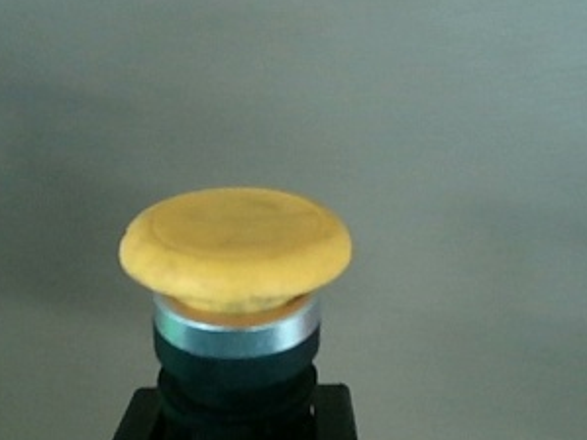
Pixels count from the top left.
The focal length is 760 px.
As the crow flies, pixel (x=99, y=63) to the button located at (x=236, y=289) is 17.9 centimeters.
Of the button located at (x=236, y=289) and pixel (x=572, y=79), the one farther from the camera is pixel (x=572, y=79).
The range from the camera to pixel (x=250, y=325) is 12.2 centimeters.
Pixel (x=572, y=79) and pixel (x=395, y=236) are 8.4 centimeters apart.
